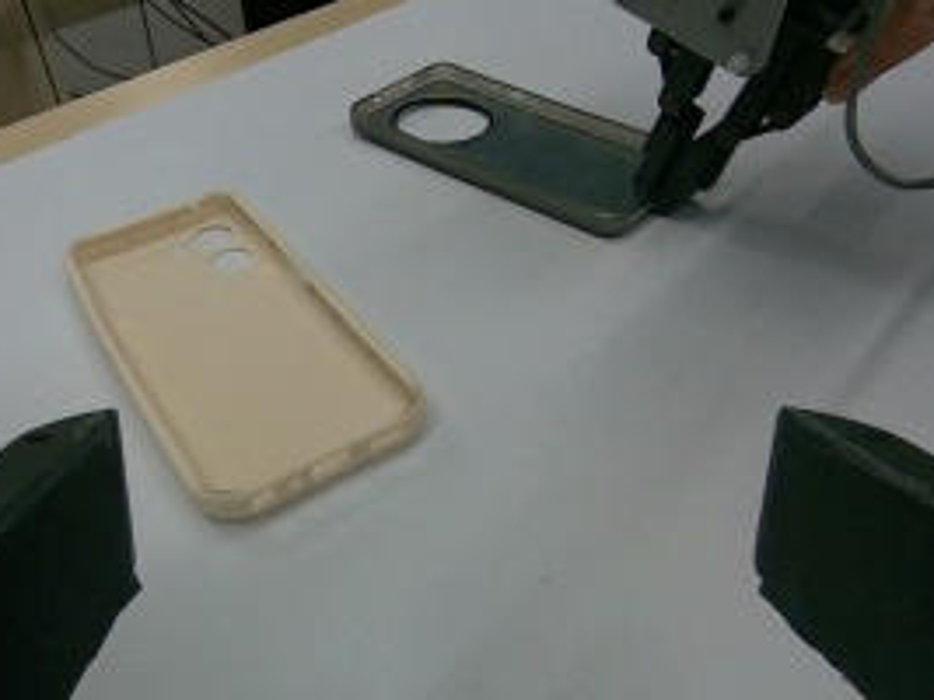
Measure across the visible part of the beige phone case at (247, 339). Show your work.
Physical size ≈ 8.3 cm
Edges: (138, 402), (327, 294)
Size in the image = √((327 − 138)² + (402 − 294)²) = 218 px
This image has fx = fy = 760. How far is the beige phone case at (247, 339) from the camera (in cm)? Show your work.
Depth = focal length × physical size / size in the image = 760 × 8.3 / 218 = 28.9 cm
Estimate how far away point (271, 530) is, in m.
0.225
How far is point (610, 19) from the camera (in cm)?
51.5
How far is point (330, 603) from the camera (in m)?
0.206
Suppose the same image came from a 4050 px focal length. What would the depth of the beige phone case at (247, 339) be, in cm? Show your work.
Depth = focal length × physical size / size in the image = 4050 × 8.3 / 218 = 154.2 cm
